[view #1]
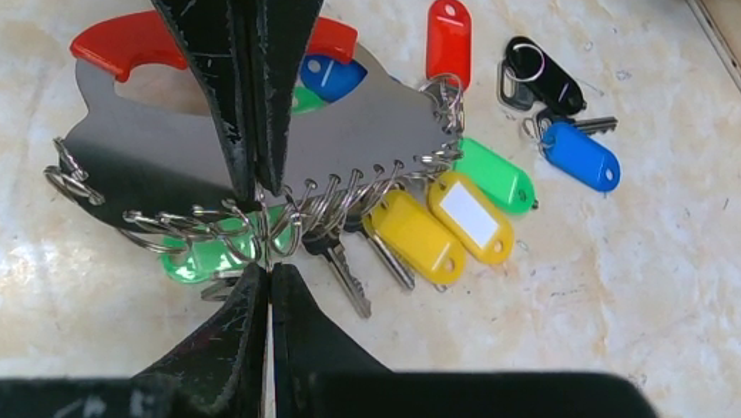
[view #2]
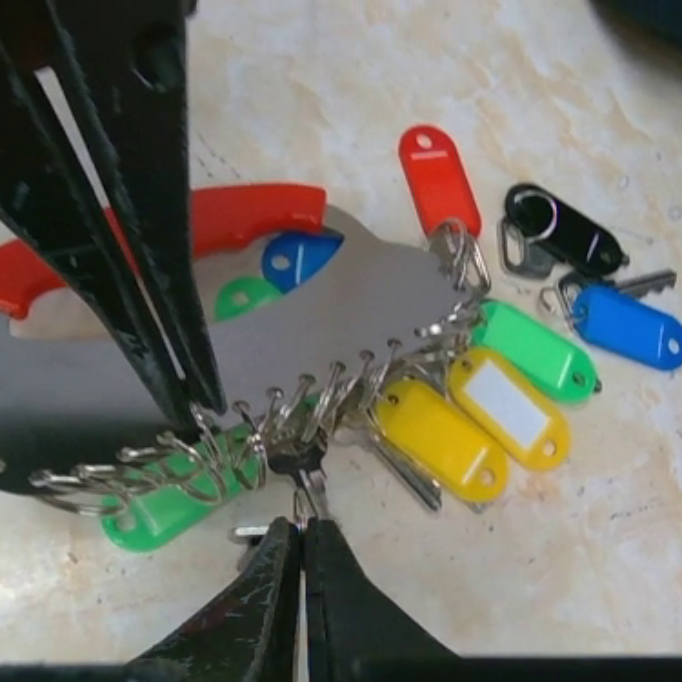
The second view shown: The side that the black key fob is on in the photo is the right.
